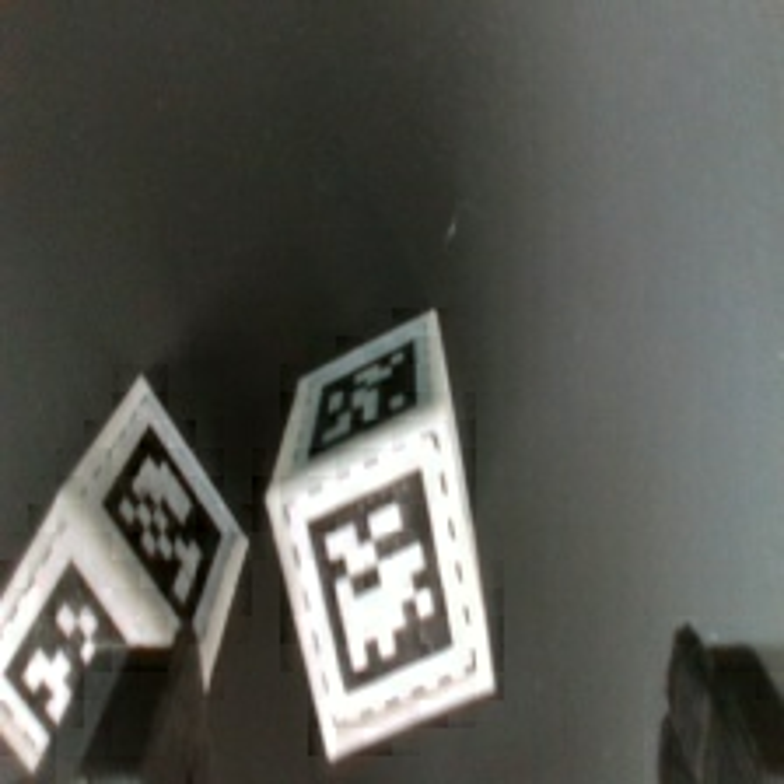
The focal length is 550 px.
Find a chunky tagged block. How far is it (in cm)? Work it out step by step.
Location: (369, 502)
Opposite edges: (283, 552), (469, 521)
Size in the image = sqrt((469 - 283)^2 + (552 - 521)^2) = 189 px
Actual size: about 3.1 cm
Distance from the camera = focal length * actual size / size in the image = 550 * 3.1 / 189 = 9.0 cm
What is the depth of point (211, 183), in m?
0.111
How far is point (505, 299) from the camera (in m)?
0.115
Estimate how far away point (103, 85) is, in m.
0.107
